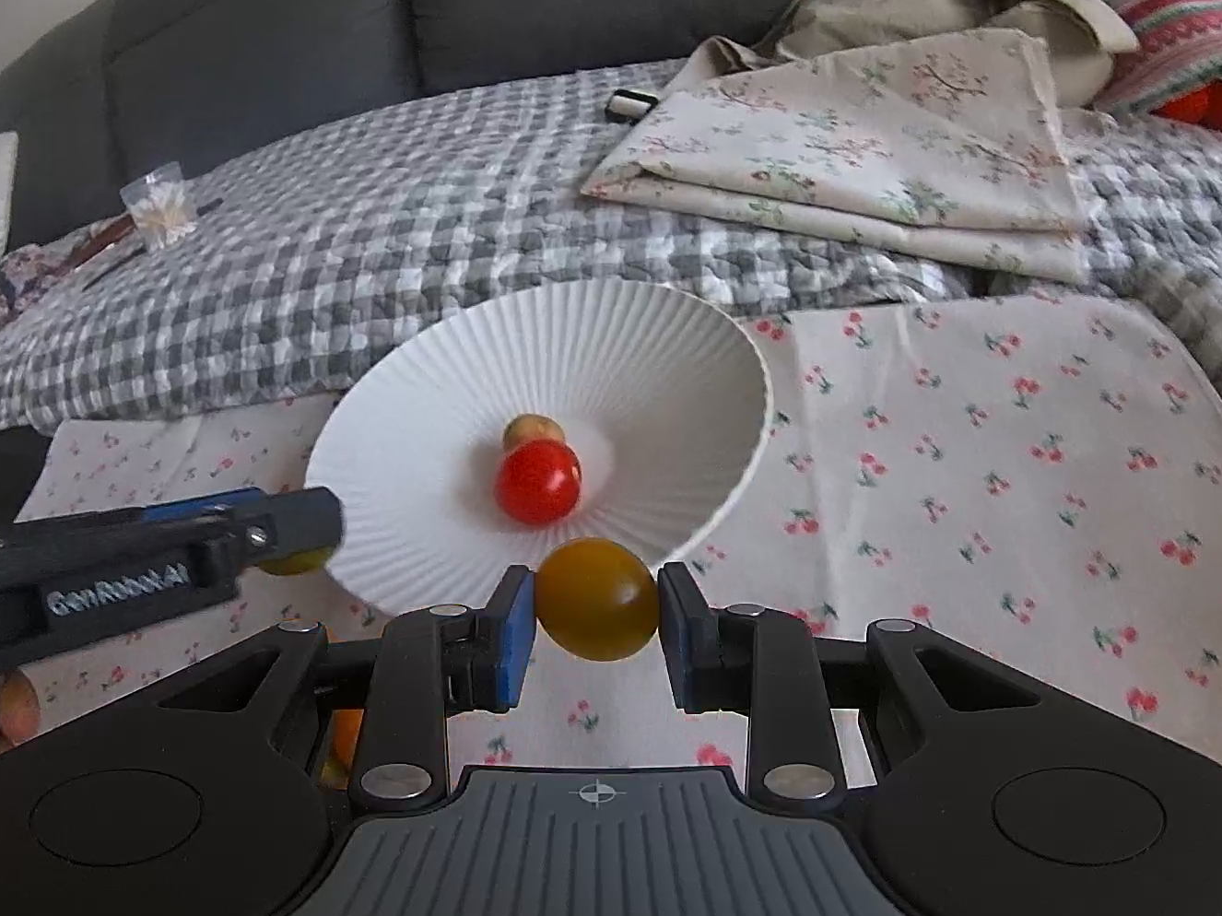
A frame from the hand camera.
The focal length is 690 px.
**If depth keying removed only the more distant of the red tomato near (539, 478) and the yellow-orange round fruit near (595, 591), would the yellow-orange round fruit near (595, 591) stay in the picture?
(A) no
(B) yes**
(B) yes

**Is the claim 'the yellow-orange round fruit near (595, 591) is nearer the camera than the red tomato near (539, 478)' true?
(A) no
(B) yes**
(B) yes

